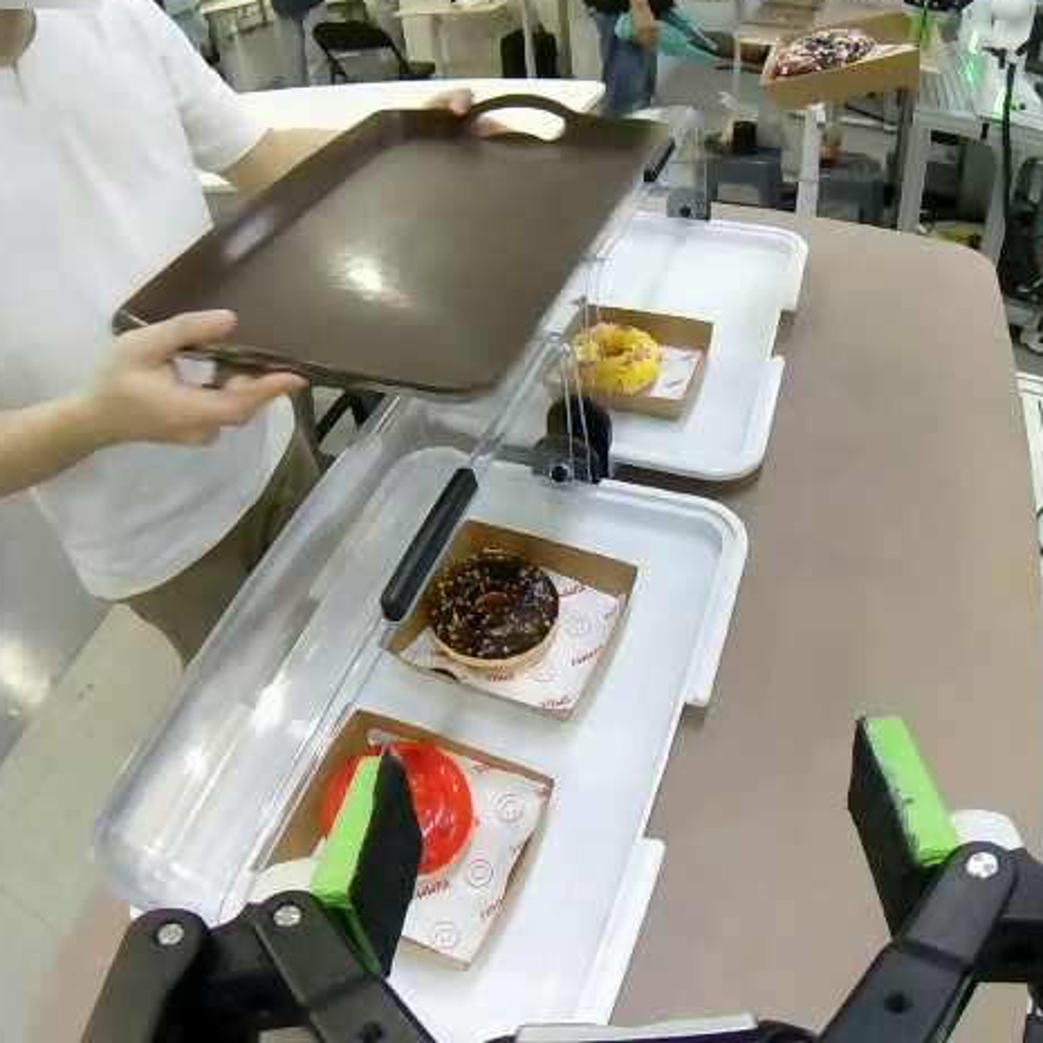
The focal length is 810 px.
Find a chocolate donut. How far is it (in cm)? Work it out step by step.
Position in the image: (494, 606)
Edge pixels: (429, 610), (557, 610)
Apparent size = 557 - 429 = 128 px
Real size: about 8.9 cm
Distance from the camera = focal length * real size / apparent size = 810 * 8.9 / 128 = 56.3 cm
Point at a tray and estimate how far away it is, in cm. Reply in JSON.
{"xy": [404, 259], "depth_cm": 53.0}
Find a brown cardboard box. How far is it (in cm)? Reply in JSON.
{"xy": [882, 72], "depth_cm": 55.3}
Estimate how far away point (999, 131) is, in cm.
185.7
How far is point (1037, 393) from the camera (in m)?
0.975
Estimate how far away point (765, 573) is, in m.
0.613
